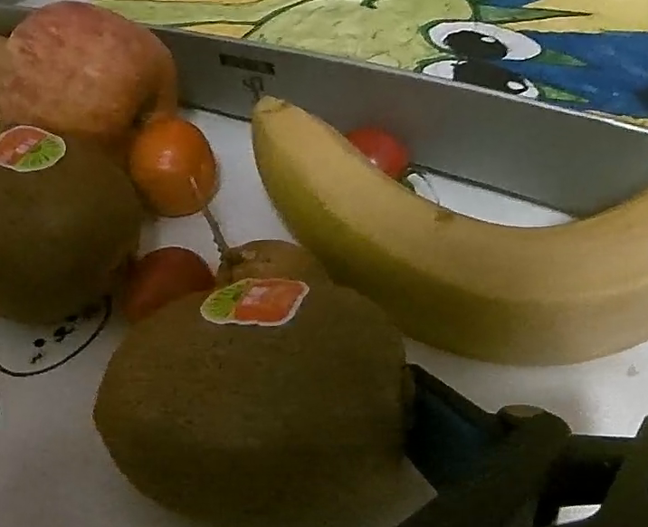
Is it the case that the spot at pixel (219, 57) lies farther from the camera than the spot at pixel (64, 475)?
Yes
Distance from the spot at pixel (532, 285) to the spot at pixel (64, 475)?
Close to 4.7 in.
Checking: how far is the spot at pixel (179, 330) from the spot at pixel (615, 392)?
The distance is about 4.5 in.
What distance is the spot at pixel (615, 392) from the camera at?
6.5 in or so.
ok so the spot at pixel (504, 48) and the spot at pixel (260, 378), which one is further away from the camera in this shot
The spot at pixel (504, 48) is further away.
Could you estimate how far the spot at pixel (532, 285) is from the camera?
Estimated at 6.1 in.
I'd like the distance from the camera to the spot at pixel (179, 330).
5.0 in from the camera.
